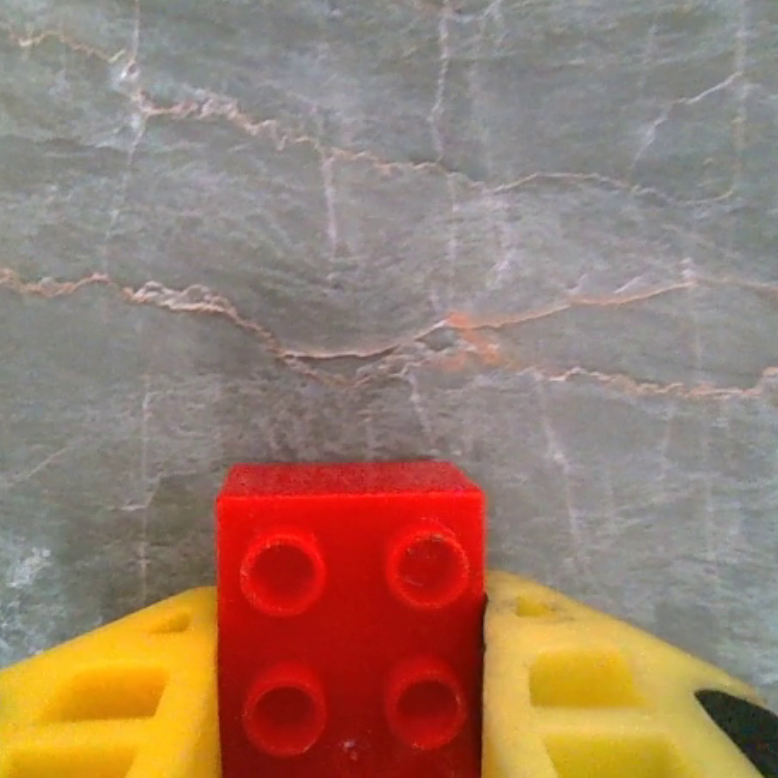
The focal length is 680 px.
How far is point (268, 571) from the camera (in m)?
0.075
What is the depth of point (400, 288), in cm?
9.8
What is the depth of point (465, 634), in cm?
7.8
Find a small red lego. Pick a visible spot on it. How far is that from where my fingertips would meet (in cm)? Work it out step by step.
Where the fingertips would meet: at (358, 617), depth ≈ 9.4 cm
Small red lego: at (352, 562), depth ≈ 7.6 cm
Forward = object depth - fingertip depth = 7.6 - 9.4 = -1.8 cm
Right of the fingertips ≈ -0.1 cm
Down from the fingertips ≈ -1.3 cm
Distance = √(forward² + right² + down²) = √((-1.8)² + (-0.1)² + (-1.3)²) = 2.2 cm
